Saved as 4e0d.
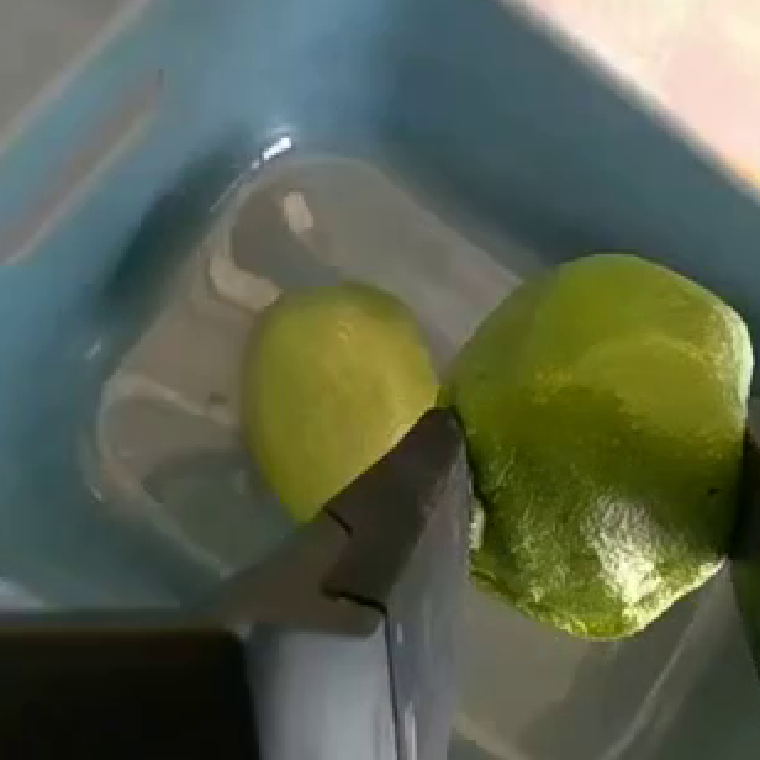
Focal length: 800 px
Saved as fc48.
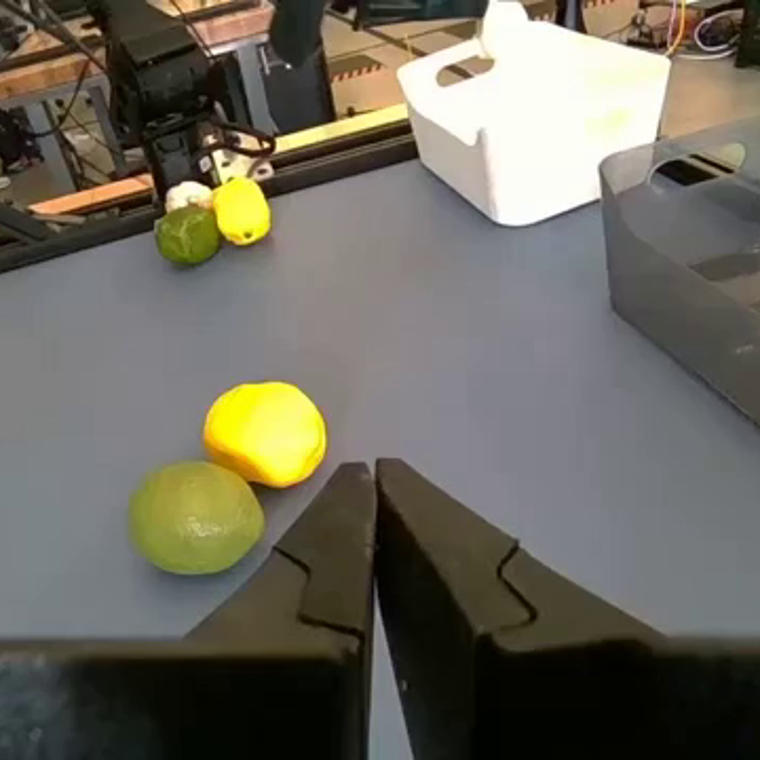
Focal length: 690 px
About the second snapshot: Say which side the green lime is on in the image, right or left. left
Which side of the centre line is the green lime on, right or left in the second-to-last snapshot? right
